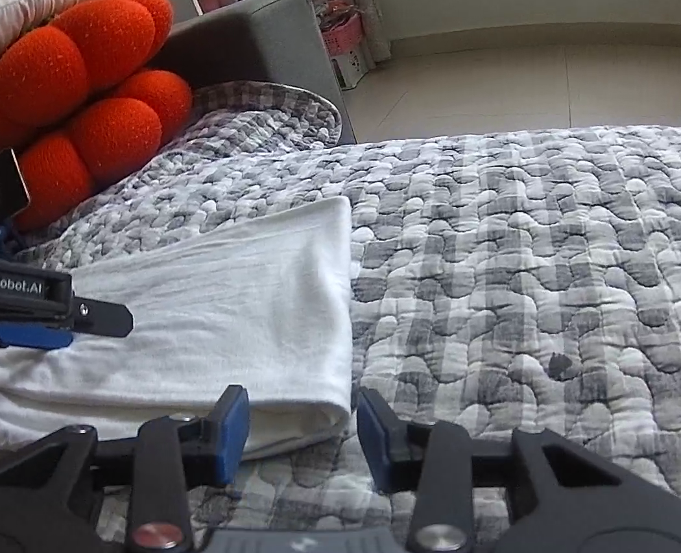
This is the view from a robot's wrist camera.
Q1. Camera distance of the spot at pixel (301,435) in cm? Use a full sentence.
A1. The z-distance from the camera to the spot at pixel (301,435) is 18cm.

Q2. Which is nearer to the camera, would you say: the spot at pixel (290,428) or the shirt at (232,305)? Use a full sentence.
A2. Of the shirt at (232,305) and the spot at pixel (290,428), the one nearer the lens is the spot at pixel (290,428).

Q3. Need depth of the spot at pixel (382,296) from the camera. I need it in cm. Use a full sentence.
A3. Relative to the camera, the spot at pixel (382,296) sits at a depth of 24cm.

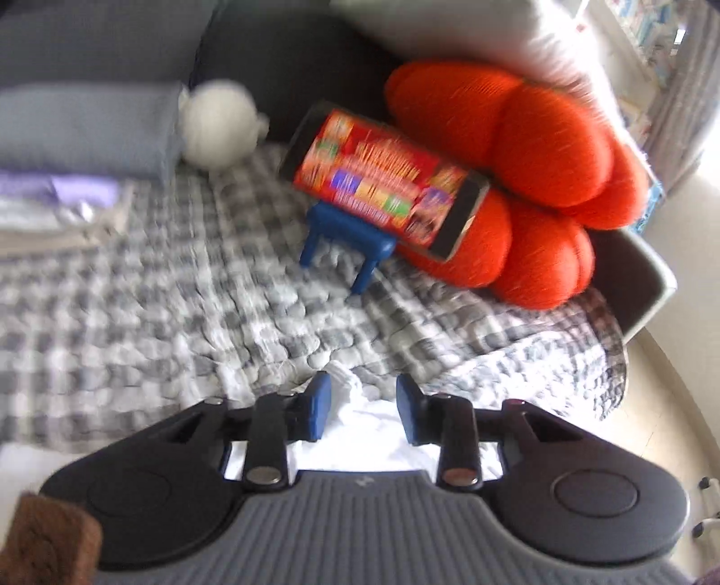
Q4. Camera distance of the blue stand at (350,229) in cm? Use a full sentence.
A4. The z-distance from the camera to the blue stand at (350,229) is 26cm.

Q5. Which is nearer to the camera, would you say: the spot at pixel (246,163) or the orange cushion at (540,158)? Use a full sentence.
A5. Of the orange cushion at (540,158) and the spot at pixel (246,163), the one nearer the lens is the orange cushion at (540,158).

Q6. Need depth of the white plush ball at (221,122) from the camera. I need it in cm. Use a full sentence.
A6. Relative to the camera, the white plush ball at (221,122) sits at a depth of 33cm.

